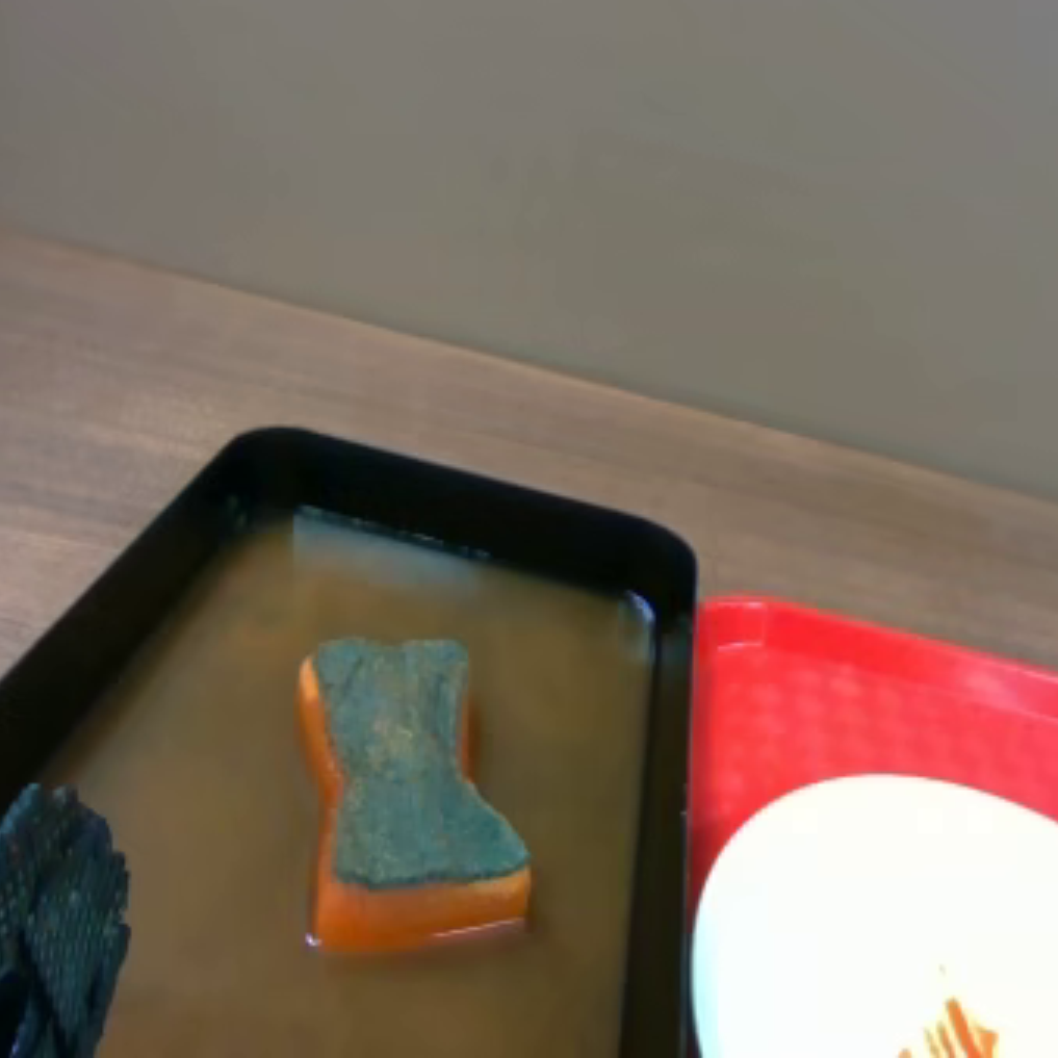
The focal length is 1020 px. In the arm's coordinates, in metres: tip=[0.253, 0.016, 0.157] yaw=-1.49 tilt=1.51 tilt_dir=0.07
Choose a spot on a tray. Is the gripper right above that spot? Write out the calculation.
Tray: at (931, 700)
Going straight down, the gripper lands: below the image
Gap right in the image ≈ 0.176 m
Gap up in the image ≈ 0.259 m
Image right, in the arm's axes = (cos(yaw), sin(yaw)) = (cos(-1.49), sin(-1.49)) = (0.081, -0.997)
Image up, in the arm's axes = (-sin(yaw), cos(yaw)) = (0.997, 0.081)
Move = gap right × image right + gap up × image up = 0.176 × (0.081, -0.997) + 0.259 × (0.997, 0.081) = (0.272, -0.154) m
Target = tip + move = (0.253, 0.016) + (0.272, -0.154) = (0.525, -0.138) m
Distance to move = √(0.272² + (-0.154)²) = 0.313 m
Lined up (within 0.02 m)? 0.313 ≥ 0.02, so no
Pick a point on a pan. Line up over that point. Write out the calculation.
Pan: at (170, 544)
Going straight down, the gripper lands: below the image
Gap right in the image ≈ -0.123 m
Gap up in the image ≈ 0.228 m
Image right, in the arm's axes = (cos(yaw), sin(yaw)) = (cos(-1.49), sin(-1.49)) = (0.081, -0.997)
Image up, in the arm's axes = (-sin(yaw), cos(yaw)) = (0.997, 0.081)
Move = gap right × image right + gap up × image up = -0.123 × (0.081, -0.997) + 0.228 × (0.997, 0.081) = (0.217, 0.141) m
Target = tip + move = (0.253, 0.016) + (0.217, 0.141) = (0.470, 0.157) m
Distance to move = √(0.217² + 0.141²) = 0.259 m
Lined up before the move (within 0.02 m)? 0.259 ≥ 0.02, so no
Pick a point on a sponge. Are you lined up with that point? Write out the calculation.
Sponge: at (410, 784)
Going straight down, the gripper lands: below the image
Gap right in the image ≈ -0.023 m
Gap up in the image ≈ 0.136 m
Image right, in the arm's axes = (cos(yaw), sin(yaw)) = (cos(-1.49), sin(-1.49)) = (0.081, -0.997)
Image up, in the arm's axes = (-sin(yaw), cos(yaw)) = (0.997, 0.081)
Move = gap right × image right + gap up × image up = -0.023 × (0.081, -0.997) + 0.136 × (0.997, 0.081) = (0.134, 0.034) m
Target = tip + move = (0.253, 0.016) + (0.134, 0.034) = (0.387, 0.050) m
Distance to move = √(0.134² + 0.034²) = 0.138 m
Lined up (within 0.02 m)? 0.138 ≥ 0.02, so no
